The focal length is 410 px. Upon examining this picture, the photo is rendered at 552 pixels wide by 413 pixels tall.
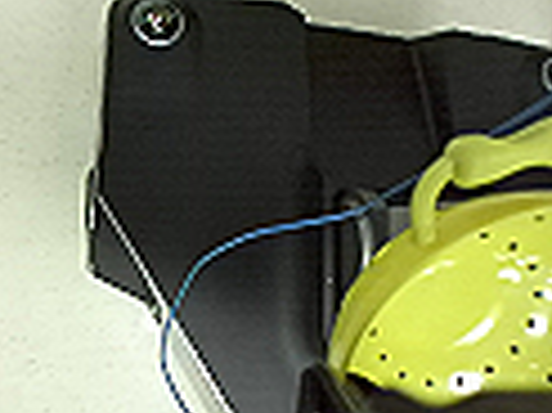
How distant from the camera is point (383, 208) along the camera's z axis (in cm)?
34.2

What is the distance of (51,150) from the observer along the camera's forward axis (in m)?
0.669

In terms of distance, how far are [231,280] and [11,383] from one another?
1.634 feet

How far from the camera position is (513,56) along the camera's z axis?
59.0 centimetres

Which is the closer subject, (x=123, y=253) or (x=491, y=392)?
(x=491, y=392)

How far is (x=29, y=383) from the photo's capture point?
636 mm

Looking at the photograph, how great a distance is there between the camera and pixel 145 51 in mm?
430

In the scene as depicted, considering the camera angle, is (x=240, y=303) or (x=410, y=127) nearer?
(x=240, y=303)

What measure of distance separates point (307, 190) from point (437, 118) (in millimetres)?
242

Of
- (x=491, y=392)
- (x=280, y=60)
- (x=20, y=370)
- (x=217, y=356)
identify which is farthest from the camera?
(x=20, y=370)

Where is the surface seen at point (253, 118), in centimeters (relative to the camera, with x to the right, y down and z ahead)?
(-2.5, -9.6, 44.4)

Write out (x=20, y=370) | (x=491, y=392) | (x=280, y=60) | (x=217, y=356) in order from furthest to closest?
(x=20, y=370) → (x=280, y=60) → (x=217, y=356) → (x=491, y=392)

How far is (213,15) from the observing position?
18.20 inches

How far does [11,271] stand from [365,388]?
68.5cm

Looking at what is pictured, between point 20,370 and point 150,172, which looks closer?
point 150,172

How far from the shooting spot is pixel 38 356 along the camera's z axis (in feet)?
2.104

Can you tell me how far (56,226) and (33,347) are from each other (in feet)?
0.653

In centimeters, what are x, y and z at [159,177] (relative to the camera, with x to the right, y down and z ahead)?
(-11.7, -2.9, 40.4)

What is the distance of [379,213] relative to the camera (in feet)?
1.124

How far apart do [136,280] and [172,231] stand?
0.273 feet

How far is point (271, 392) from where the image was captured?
375 mm

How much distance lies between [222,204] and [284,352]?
6.13 inches

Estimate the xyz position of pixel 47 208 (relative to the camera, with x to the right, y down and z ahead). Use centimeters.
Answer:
(-38.1, 0.4, 66.0)
